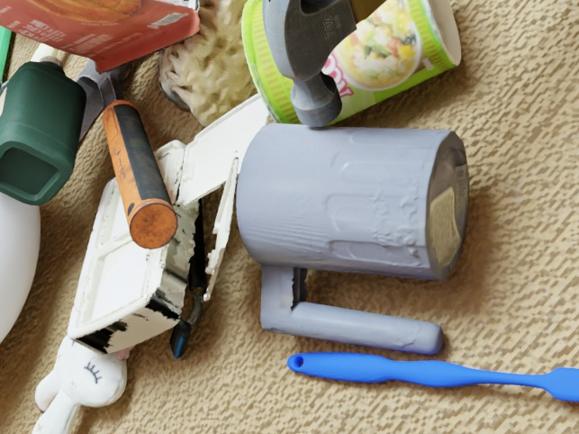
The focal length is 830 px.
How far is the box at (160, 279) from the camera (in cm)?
55.2
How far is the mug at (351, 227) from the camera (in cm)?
45.8
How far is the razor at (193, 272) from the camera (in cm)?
58.9
